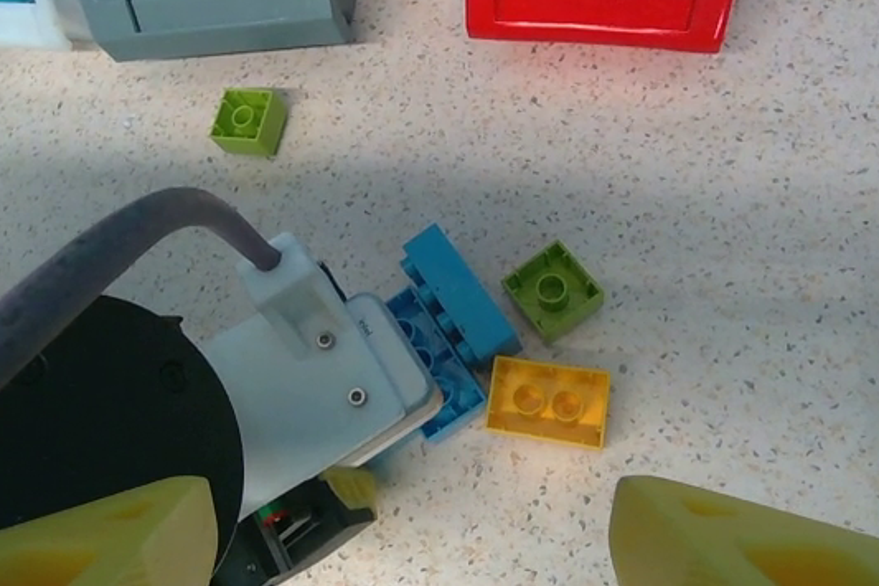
If the left side of the image is trimmed away right up to the gripper, is the small green brick located at 551,288 removed? No
Quick one, camera's view: which side of the small green brick located at 551,288 is farther from the gripper, left or right? Right
